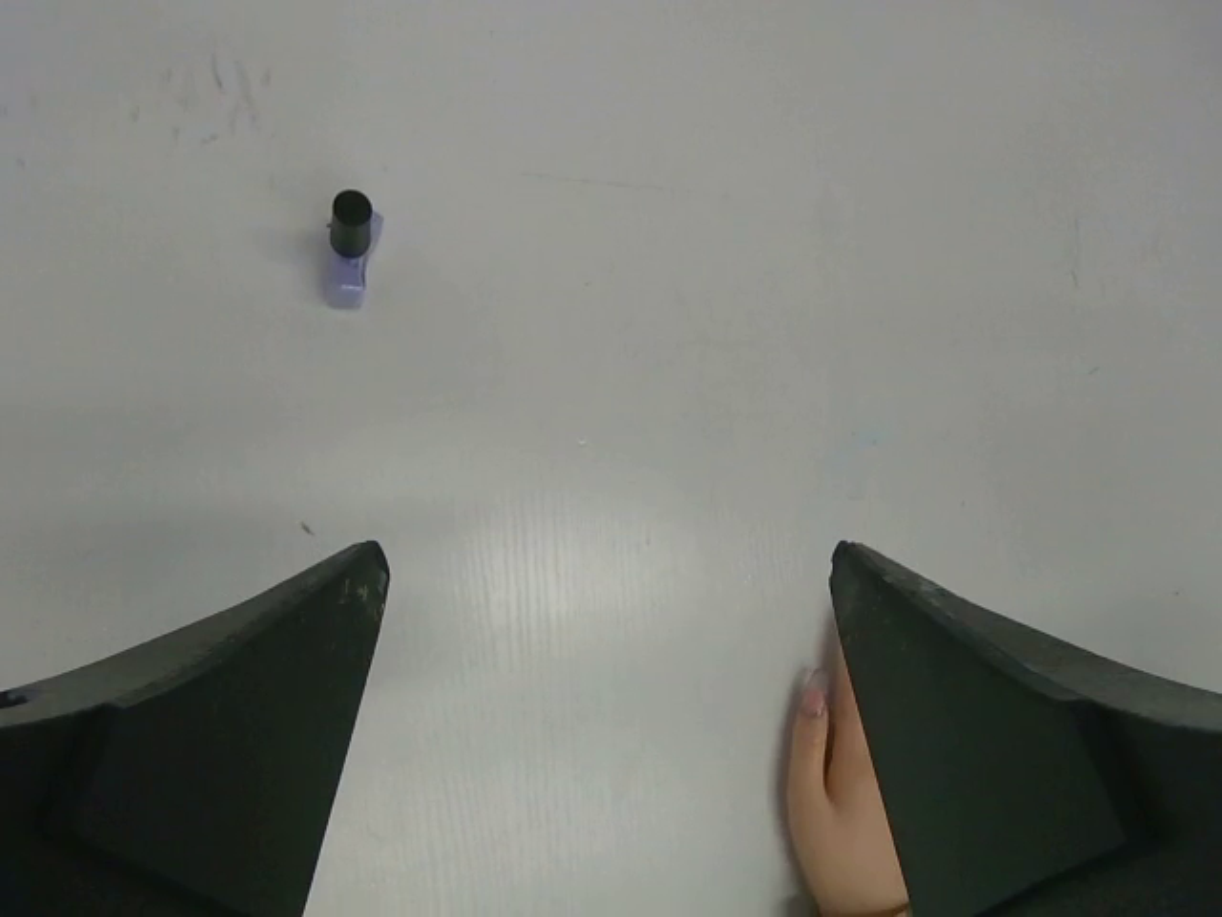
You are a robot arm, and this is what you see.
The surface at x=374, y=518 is 0 millimetres above the tabletop.
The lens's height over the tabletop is 362 millimetres.
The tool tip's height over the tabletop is 221 millimetres.
